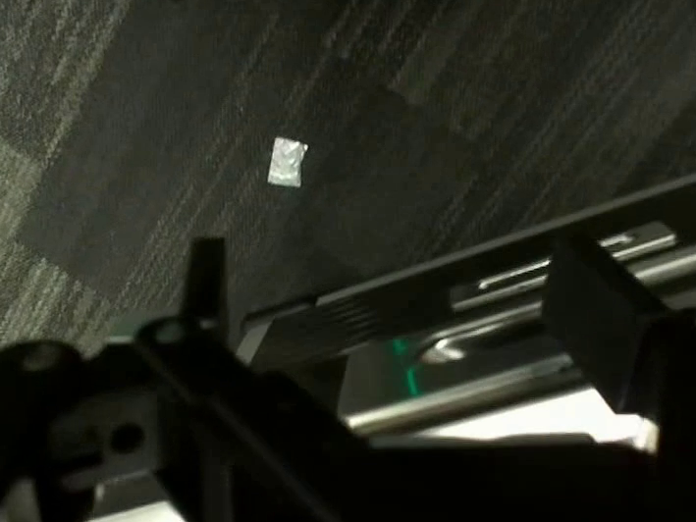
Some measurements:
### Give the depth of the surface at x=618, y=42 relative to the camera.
37.3 in

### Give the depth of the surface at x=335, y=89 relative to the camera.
39.5 in

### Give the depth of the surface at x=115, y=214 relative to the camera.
43.1 in

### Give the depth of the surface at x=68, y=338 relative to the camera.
46.0 in

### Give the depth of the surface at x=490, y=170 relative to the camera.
39.7 in

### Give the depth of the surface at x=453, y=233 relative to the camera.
40.9 in

